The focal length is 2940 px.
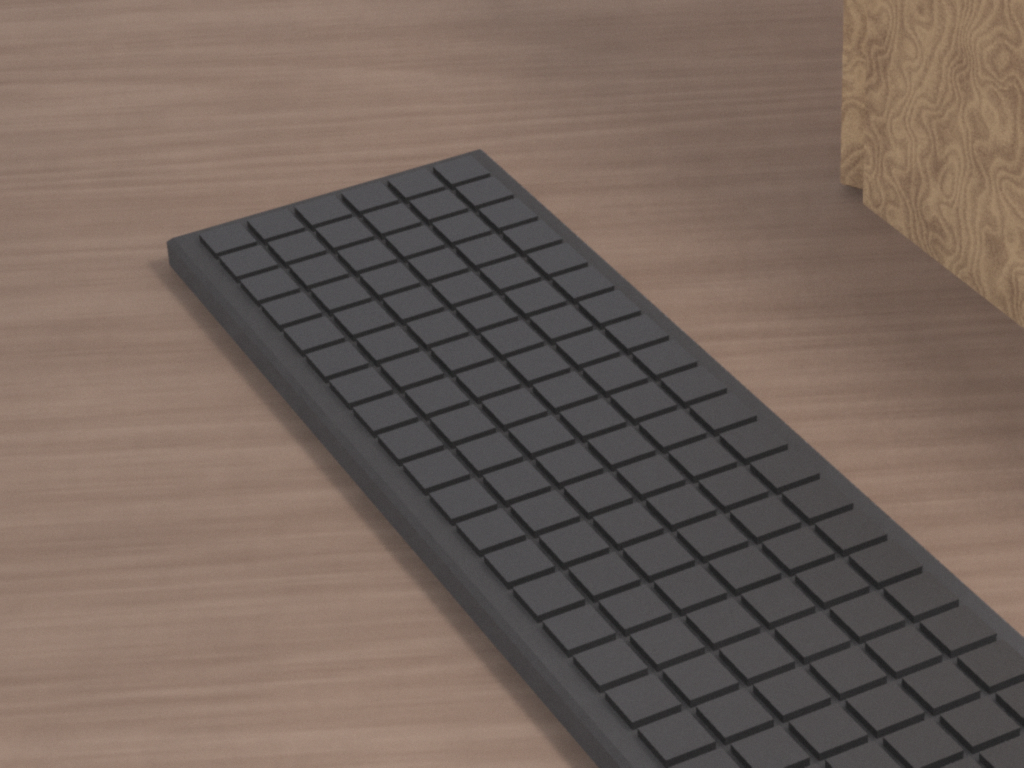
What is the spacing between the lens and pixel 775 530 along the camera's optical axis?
2.962 feet

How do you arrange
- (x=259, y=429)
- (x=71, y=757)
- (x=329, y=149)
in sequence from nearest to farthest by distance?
(x=71, y=757) < (x=259, y=429) < (x=329, y=149)

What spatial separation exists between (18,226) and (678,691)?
1.277ft

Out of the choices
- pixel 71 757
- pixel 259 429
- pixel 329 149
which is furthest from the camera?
pixel 329 149

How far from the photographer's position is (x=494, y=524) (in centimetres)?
91.2

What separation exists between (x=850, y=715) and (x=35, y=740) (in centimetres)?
23.7

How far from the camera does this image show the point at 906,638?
2.807 feet

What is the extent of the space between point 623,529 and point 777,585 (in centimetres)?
5.5

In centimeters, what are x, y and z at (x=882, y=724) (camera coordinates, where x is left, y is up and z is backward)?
(-10.4, -9.5, -82.4)

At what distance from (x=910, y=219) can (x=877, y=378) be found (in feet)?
0.31

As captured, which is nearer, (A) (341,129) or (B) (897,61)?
(B) (897,61)

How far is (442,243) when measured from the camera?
1057mm

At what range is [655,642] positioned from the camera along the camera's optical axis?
0.86 m

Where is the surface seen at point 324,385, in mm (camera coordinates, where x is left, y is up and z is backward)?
(63, -1, -988)

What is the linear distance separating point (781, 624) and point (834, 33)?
41.7 centimetres

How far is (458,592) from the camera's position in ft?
2.96

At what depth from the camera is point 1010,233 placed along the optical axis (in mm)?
1014

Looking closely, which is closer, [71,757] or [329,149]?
[71,757]

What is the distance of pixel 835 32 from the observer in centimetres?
122.1

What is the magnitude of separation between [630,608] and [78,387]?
245 mm

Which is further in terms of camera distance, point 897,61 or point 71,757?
point 897,61

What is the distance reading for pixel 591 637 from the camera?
0.86m

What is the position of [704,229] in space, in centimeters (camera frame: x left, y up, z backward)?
(-7.1, 5.7, -109.1)
